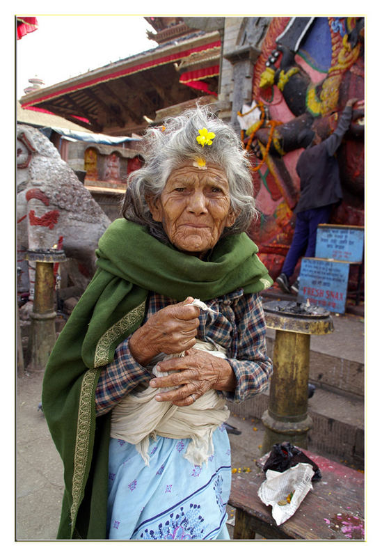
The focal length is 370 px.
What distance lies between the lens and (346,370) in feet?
11.1

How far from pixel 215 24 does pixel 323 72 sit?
10.2 feet

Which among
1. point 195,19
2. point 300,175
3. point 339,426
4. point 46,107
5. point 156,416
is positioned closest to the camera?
point 156,416

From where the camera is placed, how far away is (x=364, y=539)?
145cm

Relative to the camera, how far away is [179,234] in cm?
121

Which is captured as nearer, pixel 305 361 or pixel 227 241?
pixel 227 241

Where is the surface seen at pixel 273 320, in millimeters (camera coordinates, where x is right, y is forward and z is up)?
(529, 2391, -271)

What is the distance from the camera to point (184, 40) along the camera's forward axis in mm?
10242

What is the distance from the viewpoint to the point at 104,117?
16.1 m

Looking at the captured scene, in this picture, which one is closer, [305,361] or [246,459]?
[305,361]

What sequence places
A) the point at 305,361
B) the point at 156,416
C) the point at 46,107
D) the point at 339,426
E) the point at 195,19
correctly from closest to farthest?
the point at 156,416, the point at 305,361, the point at 339,426, the point at 195,19, the point at 46,107

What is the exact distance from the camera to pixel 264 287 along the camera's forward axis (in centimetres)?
145

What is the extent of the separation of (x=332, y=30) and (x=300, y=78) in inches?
29.9

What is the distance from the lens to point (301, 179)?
5.76 m

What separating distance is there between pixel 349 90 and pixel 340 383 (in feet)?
14.1

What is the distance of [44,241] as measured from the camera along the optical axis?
5.67m

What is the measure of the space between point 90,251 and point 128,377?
5123 mm

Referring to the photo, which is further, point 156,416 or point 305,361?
point 305,361

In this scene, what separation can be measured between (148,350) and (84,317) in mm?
249

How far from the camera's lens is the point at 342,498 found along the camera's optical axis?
184cm

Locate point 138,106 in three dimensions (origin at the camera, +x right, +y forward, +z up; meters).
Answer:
(-2.10, 14.73, 6.81)

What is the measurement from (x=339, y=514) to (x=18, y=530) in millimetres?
1962

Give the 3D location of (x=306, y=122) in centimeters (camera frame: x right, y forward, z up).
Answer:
(188, 604, 253)
